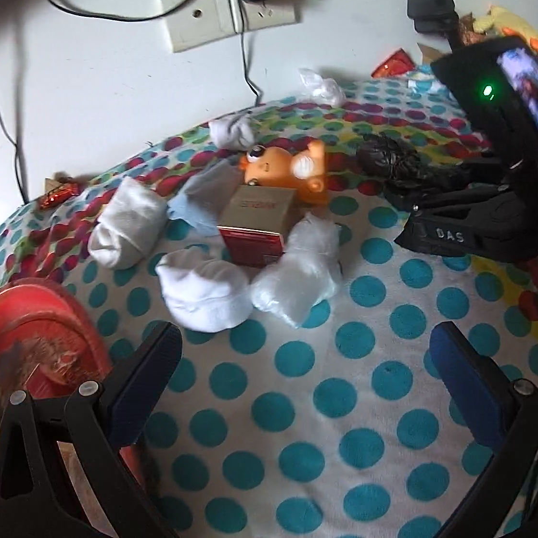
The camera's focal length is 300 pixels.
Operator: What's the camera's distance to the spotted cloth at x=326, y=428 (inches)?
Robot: Around 6 in.
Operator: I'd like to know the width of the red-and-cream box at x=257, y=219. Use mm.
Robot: Around 48 mm.
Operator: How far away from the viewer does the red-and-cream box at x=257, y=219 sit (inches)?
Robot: Around 7 in.
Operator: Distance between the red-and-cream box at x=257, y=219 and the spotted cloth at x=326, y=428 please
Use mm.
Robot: Around 134 mm.
